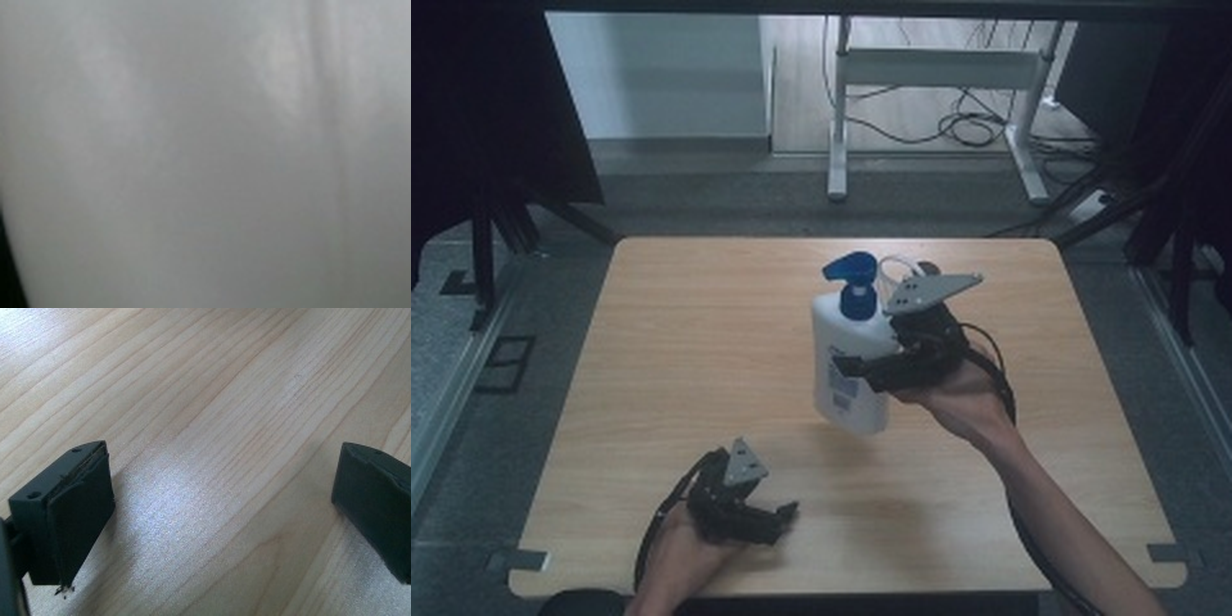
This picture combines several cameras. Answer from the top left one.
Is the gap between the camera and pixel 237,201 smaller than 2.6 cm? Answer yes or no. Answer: No
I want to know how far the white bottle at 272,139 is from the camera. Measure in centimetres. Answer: I'd say 5.9 cm.
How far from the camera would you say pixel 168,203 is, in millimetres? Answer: I'd estimate 59 mm.
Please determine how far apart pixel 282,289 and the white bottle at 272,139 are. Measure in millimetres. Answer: Roughly 16 mm.
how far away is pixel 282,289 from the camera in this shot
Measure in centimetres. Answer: I'd estimate 5.9 cm.
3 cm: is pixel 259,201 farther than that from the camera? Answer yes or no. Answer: Yes
